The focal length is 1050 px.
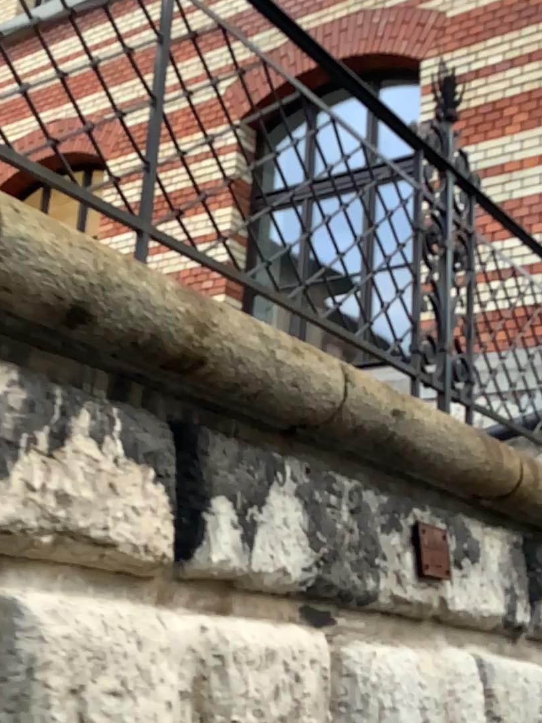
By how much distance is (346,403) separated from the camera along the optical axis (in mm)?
2628

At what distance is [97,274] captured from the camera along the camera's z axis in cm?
193

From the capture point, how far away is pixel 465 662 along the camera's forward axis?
312 centimetres

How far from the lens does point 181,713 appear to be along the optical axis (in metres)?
2.05

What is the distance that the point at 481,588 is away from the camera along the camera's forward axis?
3.40m

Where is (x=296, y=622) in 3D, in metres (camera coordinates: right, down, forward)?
(0.06, 0.62, 2.51)

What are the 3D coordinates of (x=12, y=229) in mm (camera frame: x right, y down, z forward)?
(-441, -225, 1767)

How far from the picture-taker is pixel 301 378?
96.7 inches

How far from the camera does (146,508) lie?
211 cm

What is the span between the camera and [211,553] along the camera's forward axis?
2294 millimetres

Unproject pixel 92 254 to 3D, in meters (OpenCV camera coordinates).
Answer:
(-0.33, -0.20, 1.95)

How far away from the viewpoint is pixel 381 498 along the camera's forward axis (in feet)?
9.68
